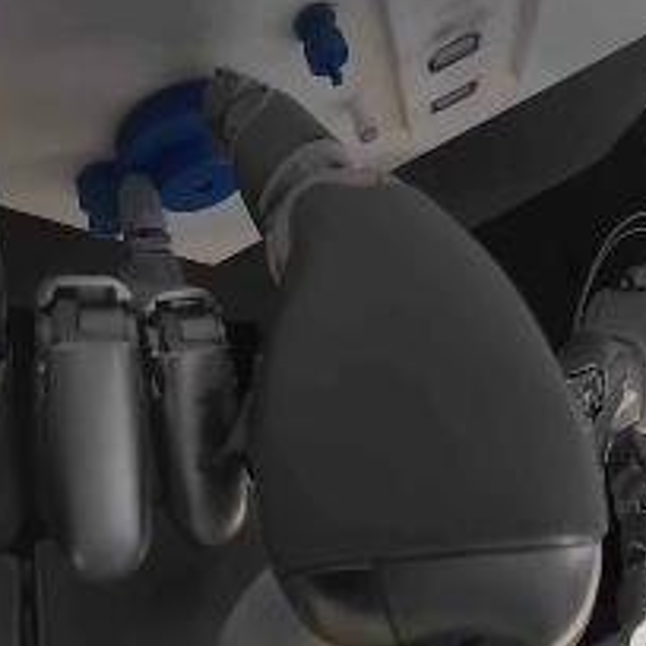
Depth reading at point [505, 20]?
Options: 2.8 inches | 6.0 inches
6.0 inches
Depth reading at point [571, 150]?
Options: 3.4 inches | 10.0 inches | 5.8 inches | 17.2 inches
17.2 inches
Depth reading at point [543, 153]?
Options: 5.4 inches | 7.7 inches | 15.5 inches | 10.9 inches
15.5 inches
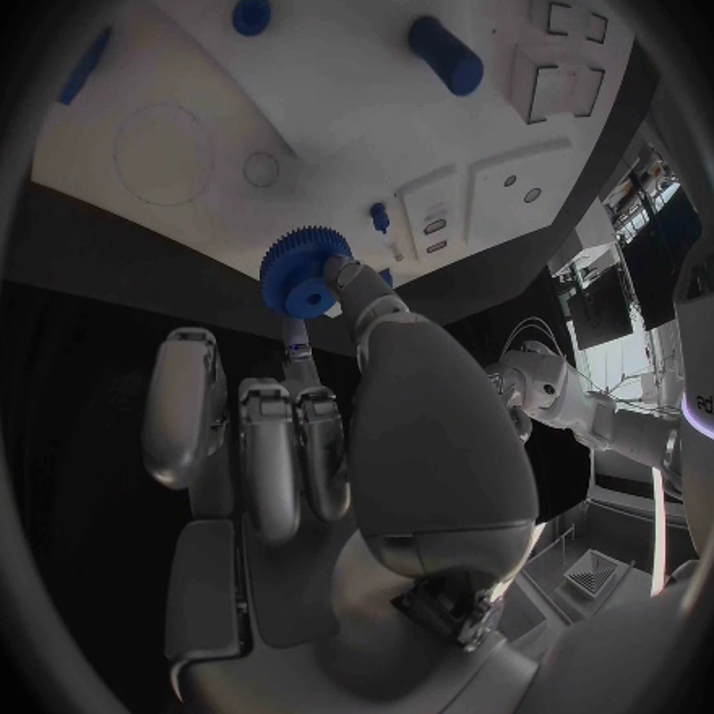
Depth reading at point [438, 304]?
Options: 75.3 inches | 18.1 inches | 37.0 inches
18.1 inches
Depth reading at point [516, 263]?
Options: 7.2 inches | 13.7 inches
13.7 inches
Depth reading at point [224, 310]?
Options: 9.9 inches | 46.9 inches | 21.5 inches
9.9 inches
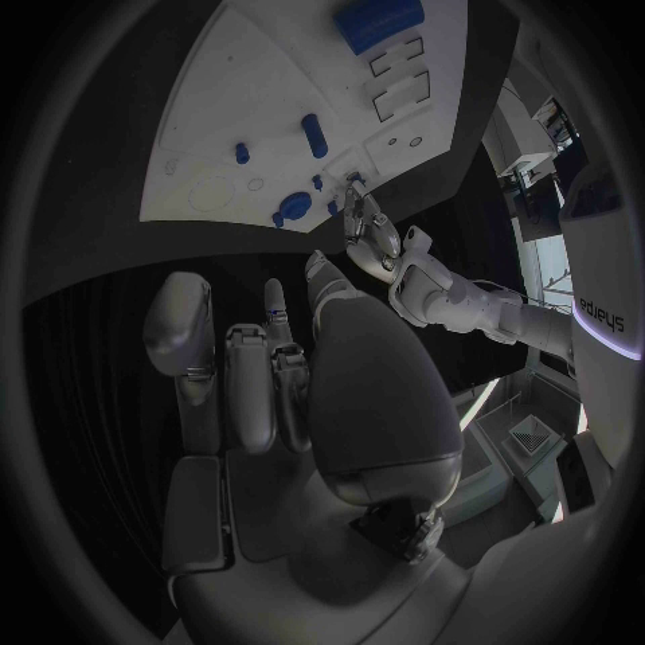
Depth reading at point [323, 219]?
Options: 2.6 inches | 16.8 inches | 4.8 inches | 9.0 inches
16.8 inches
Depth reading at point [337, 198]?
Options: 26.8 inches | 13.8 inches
13.8 inches
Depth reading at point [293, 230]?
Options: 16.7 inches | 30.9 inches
16.7 inches
